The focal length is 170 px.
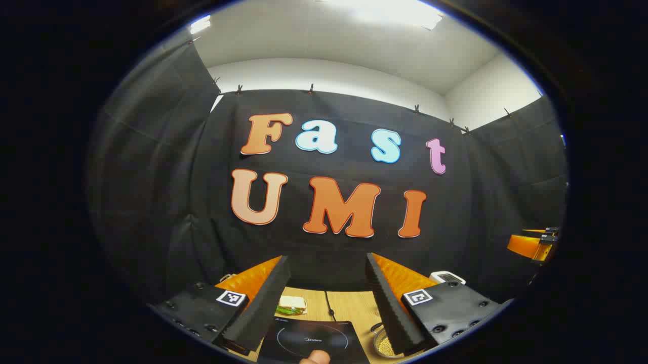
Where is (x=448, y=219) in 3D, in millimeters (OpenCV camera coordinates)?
(737, 240, 714)

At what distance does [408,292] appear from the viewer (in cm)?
6.9

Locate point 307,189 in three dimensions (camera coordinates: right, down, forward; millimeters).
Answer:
(-72, 32, 736)

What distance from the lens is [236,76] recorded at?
62.13 inches

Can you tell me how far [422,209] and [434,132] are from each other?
0.624 meters

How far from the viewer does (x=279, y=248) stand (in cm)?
68.3

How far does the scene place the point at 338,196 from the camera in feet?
2.399

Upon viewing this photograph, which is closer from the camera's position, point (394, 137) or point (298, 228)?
point (298, 228)

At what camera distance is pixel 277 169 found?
76.3 centimetres

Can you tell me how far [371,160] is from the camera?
796 mm

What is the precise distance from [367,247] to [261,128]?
92.3 centimetres

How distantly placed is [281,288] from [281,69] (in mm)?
2430

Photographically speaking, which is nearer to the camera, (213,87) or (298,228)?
(298,228)

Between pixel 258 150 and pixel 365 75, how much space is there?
1817 mm

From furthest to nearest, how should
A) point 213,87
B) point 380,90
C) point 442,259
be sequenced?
point 380,90 → point 213,87 → point 442,259

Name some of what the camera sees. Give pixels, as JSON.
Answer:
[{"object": "cooktop", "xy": [314, 341]}]

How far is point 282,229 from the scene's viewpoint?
0.694 meters

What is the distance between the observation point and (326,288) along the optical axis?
66.5 cm
